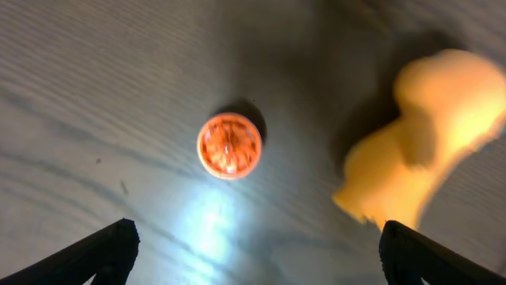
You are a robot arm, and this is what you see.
What distance is the small orange ball from the camera at? Approx. 20.2 centimetres
For my lab report, what is the width of the small orange ball? Approx. 5.2 centimetres
